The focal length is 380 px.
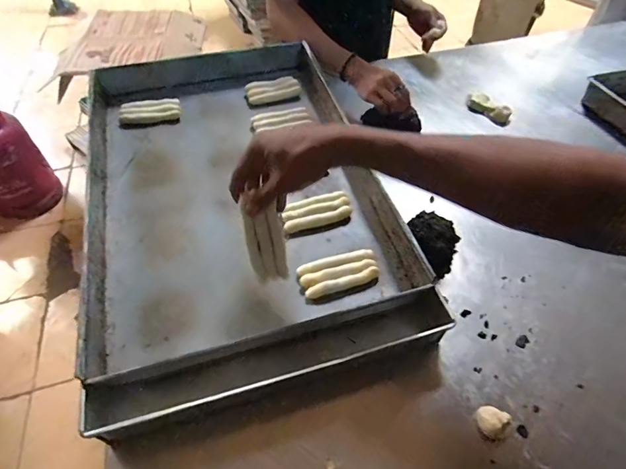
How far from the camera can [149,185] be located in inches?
24.14

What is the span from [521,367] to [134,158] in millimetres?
658

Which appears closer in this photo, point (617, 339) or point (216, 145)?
point (617, 339)

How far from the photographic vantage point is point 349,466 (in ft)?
1.380

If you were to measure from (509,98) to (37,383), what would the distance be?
162.5 centimetres

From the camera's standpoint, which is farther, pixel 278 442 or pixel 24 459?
pixel 24 459

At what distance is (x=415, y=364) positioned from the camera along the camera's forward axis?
1.506 feet

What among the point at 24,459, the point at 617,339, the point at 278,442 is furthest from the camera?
the point at 24,459

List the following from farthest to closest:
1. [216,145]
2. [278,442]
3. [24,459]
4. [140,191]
[24,459] > [216,145] > [140,191] > [278,442]

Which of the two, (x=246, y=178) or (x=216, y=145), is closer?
(x=246, y=178)

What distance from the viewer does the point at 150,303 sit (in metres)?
0.498

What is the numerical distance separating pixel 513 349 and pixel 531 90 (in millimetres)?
690

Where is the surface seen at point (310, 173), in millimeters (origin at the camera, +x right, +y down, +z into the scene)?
(-2, -66, 405)

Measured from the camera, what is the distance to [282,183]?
1.363 ft

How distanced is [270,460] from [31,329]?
1377 millimetres

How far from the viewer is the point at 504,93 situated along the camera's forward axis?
873mm

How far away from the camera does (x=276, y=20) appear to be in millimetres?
813

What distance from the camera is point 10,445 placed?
1.120 meters

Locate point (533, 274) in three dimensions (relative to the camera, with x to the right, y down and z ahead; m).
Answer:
(0.323, 0.059, 0.551)

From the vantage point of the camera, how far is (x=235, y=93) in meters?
0.763

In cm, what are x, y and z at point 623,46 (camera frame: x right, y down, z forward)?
(85.7, -51.9, 104.0)

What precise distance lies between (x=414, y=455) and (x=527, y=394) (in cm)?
15.1

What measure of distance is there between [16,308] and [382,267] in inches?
60.11
